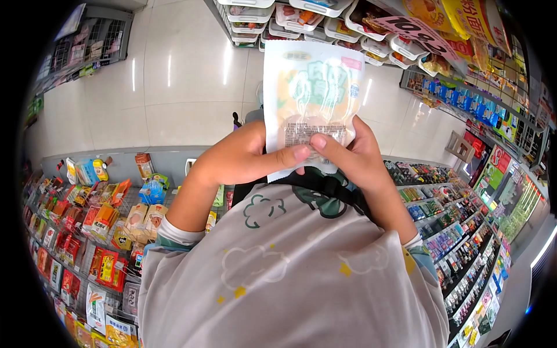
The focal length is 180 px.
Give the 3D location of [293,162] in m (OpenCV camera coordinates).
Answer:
(0.002, -0.013, 0.186)

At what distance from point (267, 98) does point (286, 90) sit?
21 millimetres

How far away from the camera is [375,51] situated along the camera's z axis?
47.4cm

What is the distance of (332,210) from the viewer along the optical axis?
251 millimetres

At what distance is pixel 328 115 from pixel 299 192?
0.422 ft

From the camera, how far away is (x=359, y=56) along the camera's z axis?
0.16 meters

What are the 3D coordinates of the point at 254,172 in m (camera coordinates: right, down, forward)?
(-0.041, -0.002, 0.193)

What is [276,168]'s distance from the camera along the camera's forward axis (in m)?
0.19

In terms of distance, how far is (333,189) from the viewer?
28.2 centimetres

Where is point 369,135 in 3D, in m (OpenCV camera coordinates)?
(0.098, -0.049, 0.205)

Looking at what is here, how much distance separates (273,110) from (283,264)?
16.1 cm

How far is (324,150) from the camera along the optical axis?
0.616 ft

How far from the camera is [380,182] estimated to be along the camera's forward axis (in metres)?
0.22

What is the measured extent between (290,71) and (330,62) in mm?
43

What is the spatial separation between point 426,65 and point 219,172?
0.67 metres

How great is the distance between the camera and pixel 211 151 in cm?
21.4

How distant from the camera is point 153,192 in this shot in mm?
947
